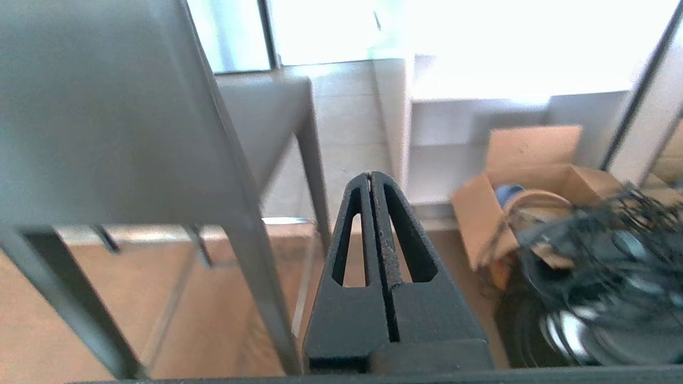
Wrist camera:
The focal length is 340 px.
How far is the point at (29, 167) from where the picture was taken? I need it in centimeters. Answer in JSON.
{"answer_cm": 36.8}
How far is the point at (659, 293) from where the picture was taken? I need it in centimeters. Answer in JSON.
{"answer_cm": 52.3}
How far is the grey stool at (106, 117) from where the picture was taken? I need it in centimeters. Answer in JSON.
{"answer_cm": 32.6}
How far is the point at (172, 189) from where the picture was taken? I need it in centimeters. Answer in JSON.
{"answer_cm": 37.6}
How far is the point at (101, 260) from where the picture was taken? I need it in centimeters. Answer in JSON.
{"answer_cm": 111.0}
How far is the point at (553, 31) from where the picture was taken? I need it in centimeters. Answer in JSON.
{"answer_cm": 105.9}
